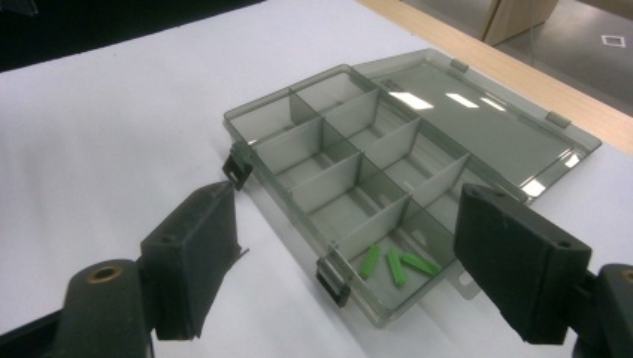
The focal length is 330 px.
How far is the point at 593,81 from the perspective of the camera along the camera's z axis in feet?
4.584

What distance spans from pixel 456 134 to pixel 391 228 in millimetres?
131

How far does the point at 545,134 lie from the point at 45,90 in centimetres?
50.9

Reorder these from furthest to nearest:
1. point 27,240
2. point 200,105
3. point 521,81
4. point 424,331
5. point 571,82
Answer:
1. point 571,82
2. point 521,81
3. point 200,105
4. point 27,240
5. point 424,331

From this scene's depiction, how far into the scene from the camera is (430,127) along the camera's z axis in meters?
0.258

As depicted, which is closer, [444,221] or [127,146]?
[444,221]

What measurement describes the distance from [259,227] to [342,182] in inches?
2.83

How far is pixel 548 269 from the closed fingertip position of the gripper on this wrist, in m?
0.062

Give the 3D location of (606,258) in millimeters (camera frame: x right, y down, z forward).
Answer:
(208, 57, 230)

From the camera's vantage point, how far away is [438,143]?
26.3 centimetres

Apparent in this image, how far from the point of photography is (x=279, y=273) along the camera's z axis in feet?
0.728

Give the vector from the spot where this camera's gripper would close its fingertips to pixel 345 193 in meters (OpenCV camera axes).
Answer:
(0.015, 0.005, 0.150)

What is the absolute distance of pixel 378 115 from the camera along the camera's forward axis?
0.993ft

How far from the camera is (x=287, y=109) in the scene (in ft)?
0.958

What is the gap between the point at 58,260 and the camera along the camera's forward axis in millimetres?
227

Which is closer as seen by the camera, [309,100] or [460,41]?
[309,100]

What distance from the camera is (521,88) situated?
386 millimetres

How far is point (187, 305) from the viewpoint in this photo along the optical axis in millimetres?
65

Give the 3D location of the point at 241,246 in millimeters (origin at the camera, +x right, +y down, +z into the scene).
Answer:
(-54, 49, 235)

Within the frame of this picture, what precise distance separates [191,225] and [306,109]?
215 millimetres

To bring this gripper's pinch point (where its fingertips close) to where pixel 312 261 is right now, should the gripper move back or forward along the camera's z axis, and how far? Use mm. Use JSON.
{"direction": "forward", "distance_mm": 115}

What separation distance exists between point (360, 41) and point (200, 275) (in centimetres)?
40.9

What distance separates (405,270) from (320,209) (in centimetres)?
7.7

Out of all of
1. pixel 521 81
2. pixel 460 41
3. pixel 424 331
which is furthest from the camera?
pixel 460 41

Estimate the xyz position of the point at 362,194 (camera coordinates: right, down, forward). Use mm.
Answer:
(37, 13, 261)

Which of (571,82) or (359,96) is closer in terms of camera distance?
(359,96)

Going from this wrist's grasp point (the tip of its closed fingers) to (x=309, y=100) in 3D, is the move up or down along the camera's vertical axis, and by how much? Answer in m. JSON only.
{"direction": "up", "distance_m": 0.077}
